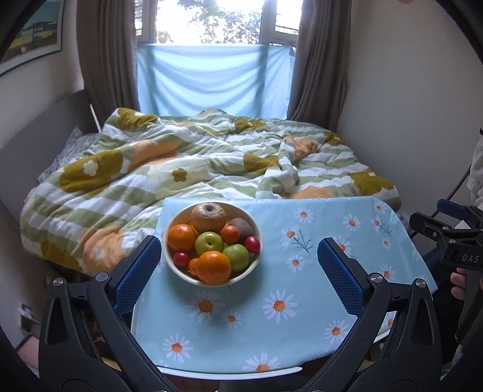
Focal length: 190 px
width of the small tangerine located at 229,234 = 1.4 inches
